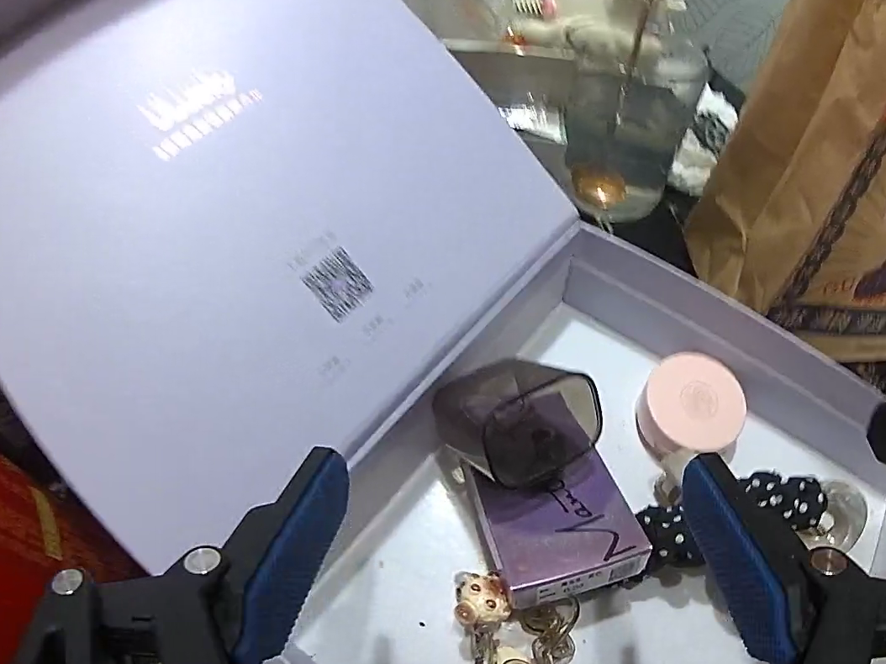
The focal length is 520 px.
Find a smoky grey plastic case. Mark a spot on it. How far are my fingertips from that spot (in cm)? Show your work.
Where the fingertips would meet: at (510, 451), depth ≈ 13.1 cm
Smoky grey plastic case: at (521, 429), depth ≈ 15.9 cm
Forward = object depth − fingertip depth = 15.9 − 13.1 = 2.8 cm
Right of the fingertips ≈ 0.3 cm
Down from the fingertips ≈ 0.0 cm
Straight-line distance = √(forward² + right² + down²) = √(2.8² + 0.3² + 0.0²) = 2.8 cm
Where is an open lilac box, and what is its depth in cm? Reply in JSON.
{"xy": [709, 301], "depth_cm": 21.9}
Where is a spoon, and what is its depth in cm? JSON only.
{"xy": [601, 191], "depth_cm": 31.2}
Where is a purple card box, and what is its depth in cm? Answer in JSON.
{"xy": [556, 529], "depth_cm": 16.7}
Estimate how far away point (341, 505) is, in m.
0.11
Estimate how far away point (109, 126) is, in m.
0.13
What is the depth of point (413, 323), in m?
0.18
